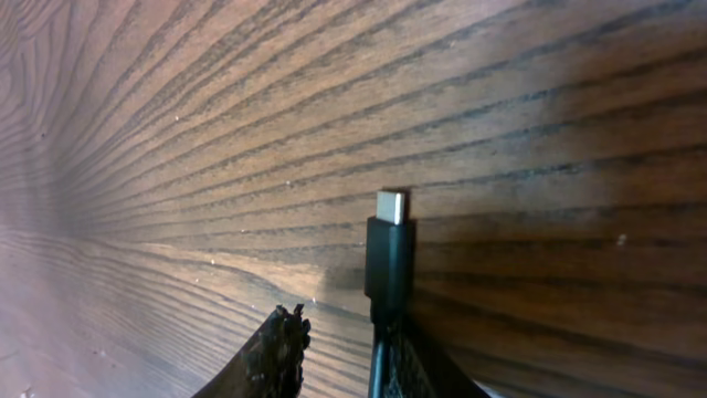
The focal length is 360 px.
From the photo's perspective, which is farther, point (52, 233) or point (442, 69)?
point (52, 233)

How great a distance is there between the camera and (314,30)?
0.092 m

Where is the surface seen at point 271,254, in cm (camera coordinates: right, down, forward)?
(-2.7, 2.0, 12.5)

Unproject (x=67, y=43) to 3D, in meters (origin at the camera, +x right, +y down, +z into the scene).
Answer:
(-0.141, -0.076, 0.177)

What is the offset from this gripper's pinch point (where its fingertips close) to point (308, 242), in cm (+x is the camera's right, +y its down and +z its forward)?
(-1.3, -2.1, 1.8)

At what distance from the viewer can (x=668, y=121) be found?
0.187 ft

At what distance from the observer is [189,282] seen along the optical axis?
16.5 cm

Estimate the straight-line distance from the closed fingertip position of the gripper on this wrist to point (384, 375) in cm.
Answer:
1.6

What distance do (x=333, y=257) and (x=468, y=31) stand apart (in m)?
0.069

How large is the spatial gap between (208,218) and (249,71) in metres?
0.063

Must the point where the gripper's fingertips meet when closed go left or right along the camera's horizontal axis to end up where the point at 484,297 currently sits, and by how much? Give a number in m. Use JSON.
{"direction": "right", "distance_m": 0.031}

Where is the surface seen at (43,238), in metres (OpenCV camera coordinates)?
(-0.255, 0.034, 0.295)

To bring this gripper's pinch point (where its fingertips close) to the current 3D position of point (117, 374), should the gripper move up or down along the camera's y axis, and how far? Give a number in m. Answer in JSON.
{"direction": "down", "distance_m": 0.100}

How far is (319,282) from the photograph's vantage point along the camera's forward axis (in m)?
0.114

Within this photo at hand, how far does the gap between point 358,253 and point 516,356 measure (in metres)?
0.046

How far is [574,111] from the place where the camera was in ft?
0.210

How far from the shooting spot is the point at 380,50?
0.272 ft

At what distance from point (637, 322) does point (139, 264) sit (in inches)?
8.33

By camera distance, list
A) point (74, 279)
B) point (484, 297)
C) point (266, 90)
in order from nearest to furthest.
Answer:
point (484, 297) → point (266, 90) → point (74, 279)

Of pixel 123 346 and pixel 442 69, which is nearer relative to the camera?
pixel 442 69

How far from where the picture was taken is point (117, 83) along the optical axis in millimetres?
158

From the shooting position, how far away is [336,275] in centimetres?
10.9

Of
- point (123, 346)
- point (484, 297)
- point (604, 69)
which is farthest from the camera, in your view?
point (123, 346)

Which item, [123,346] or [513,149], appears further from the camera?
[123,346]

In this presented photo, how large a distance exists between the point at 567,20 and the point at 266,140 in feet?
0.270

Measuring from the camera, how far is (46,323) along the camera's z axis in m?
0.372

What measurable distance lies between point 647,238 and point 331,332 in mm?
88
